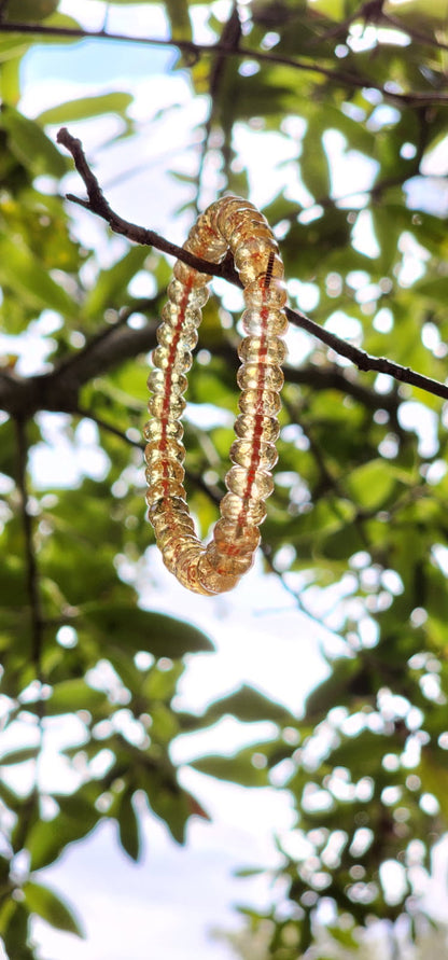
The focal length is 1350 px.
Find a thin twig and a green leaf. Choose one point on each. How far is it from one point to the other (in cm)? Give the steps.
Thin twig: at (30, 552), depth ≈ 60.1 cm
Green leaf: at (144, 630), depth ≈ 59.4 cm
Gap in the image plane ≈ 6.2 cm
Depth gap = 60.1 - 59.4 = 0.7 cm
Total distance = √(gap in the image plane² + depth gap²) = √(6.2² + 0.7²) = 6.2 cm
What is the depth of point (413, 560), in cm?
65.2
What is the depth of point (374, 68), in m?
0.65
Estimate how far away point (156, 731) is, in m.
0.69
